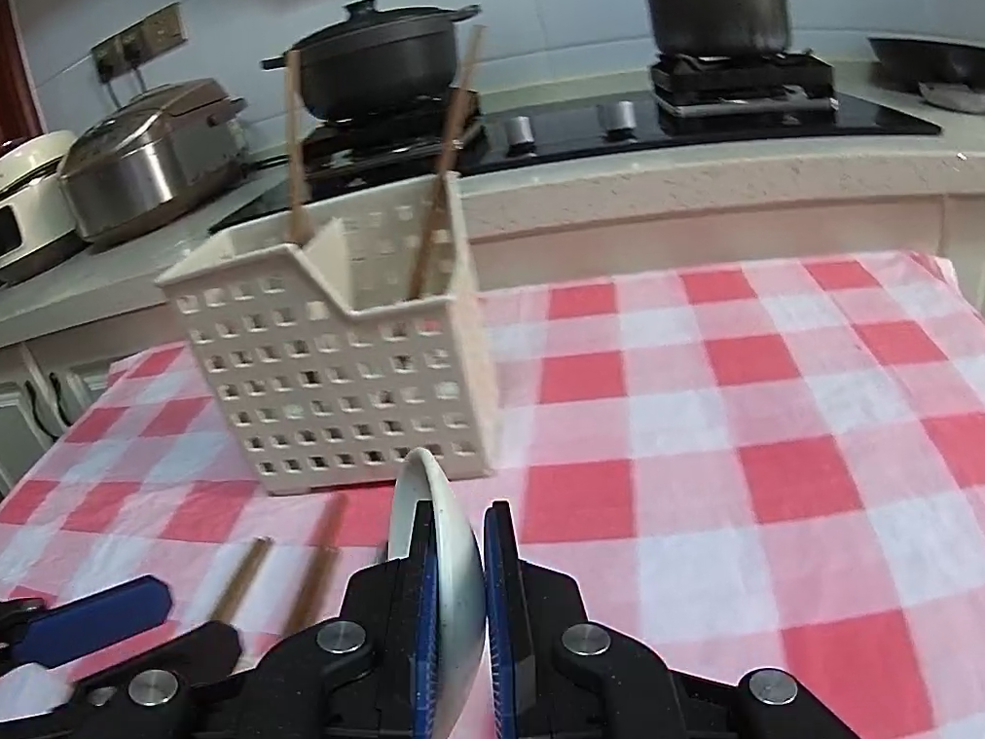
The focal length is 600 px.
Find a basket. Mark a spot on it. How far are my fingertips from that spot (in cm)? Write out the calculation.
Where the fingertips would meet: at (464, 542), depth: about 12.9 cm
Basket: at (328, 393), depth: about 30.2 cm
Ahead = object depth - fingertip depth = 30.2 - 12.9 = 17.3 cm
Right of the fingertips: about -6.8 cm
Down from the fingertips: about -2.8 cm
Total distance = sqrt(ahead^2 + right^2 + down^2) = sqrt(17.3^2 + (-6.8)^2 + (-2.8)^2) = 18.8 cm
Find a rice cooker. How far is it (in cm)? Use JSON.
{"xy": [19, 204], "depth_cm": 82.9}
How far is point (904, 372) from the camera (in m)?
0.299
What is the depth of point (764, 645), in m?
0.193
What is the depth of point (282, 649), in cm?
7.6
